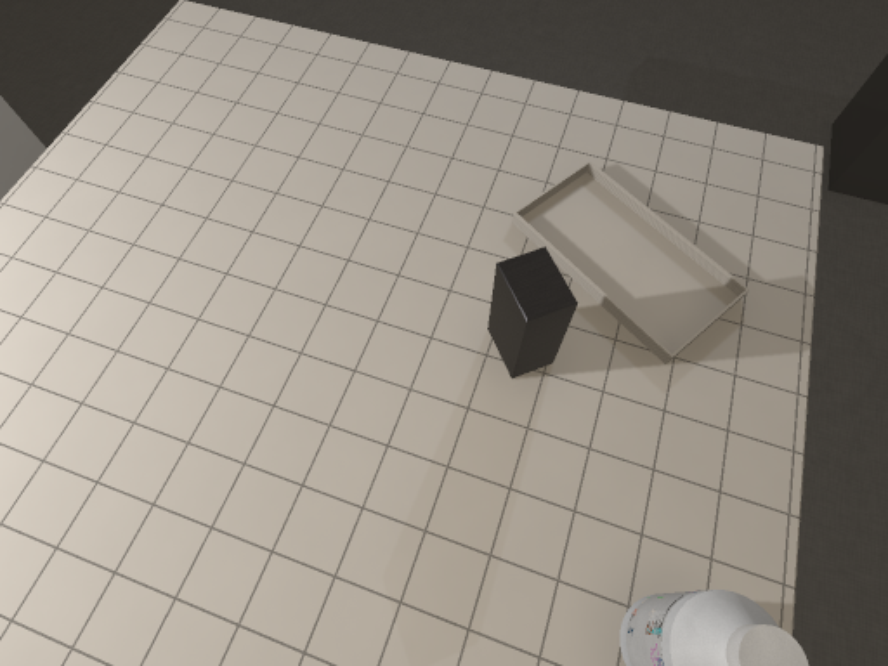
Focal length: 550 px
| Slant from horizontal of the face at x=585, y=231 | 0 deg |
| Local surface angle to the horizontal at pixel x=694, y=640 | 57 deg |
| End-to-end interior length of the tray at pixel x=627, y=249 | 183 mm |
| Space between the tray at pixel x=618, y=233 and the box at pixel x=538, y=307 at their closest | 56 mm |
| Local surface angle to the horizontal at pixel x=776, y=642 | 0 deg |
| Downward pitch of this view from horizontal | 63 deg |
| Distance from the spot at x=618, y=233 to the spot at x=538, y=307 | 193 mm |
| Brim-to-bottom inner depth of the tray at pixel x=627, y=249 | 13 mm |
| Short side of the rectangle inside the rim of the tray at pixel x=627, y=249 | 94 mm |
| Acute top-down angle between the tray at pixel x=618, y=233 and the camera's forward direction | 38 deg |
